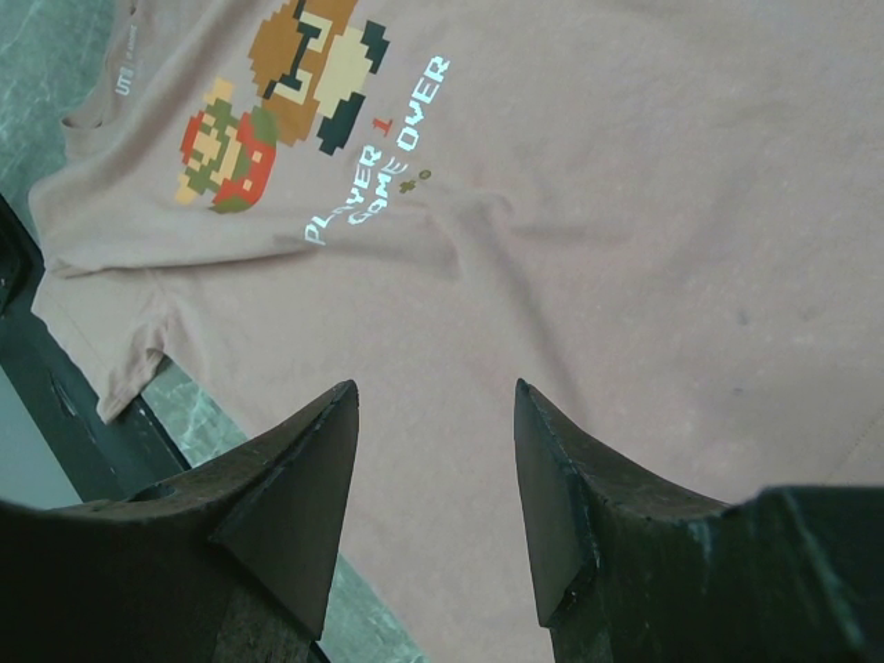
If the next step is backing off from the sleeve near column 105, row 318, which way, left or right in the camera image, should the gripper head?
right
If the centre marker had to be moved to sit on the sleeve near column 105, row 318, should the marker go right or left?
left
